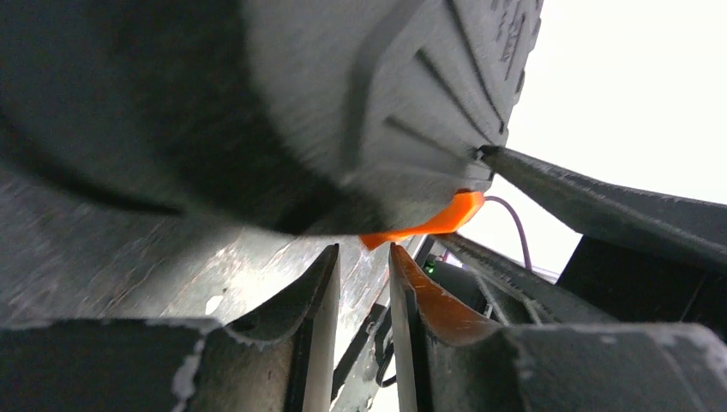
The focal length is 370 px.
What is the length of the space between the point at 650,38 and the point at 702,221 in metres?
0.439

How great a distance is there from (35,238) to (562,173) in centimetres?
14.3

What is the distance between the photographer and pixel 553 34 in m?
0.470

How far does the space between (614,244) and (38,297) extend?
0.184 metres

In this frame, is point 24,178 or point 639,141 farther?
point 639,141

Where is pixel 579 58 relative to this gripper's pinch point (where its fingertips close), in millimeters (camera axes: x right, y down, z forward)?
(273, -210, 324)

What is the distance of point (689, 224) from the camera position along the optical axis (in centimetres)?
11.6

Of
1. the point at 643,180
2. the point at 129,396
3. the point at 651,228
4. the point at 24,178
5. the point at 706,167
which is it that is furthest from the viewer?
the point at 643,180

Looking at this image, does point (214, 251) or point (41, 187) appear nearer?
point (41, 187)

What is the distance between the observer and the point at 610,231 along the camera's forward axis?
137mm

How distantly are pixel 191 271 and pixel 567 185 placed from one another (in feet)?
0.410

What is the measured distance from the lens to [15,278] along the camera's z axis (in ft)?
0.240

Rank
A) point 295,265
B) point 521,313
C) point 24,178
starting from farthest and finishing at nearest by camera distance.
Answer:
point 295,265, point 521,313, point 24,178

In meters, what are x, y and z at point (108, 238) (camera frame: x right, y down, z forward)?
(-0.062, 0.007, 0.088)

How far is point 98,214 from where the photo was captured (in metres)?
0.084

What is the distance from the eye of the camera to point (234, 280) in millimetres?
135

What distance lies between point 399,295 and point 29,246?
8.2cm

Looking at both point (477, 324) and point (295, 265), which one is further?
point (295, 265)

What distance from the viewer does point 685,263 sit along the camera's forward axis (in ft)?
0.426

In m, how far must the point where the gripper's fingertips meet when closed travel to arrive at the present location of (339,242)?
0.062

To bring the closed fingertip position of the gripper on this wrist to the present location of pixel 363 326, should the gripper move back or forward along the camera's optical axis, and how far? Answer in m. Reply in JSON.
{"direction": "forward", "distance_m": 0.168}

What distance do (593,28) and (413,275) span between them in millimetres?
491

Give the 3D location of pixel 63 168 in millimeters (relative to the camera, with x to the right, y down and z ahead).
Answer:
(-61, -8, 73)

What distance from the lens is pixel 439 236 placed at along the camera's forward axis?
136 mm

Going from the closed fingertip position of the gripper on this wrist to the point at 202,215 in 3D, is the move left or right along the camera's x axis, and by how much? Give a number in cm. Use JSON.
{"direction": "left", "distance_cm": 4.9}

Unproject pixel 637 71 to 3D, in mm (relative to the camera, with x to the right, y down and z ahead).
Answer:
(332, -169, 456)

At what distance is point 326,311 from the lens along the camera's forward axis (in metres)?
0.097
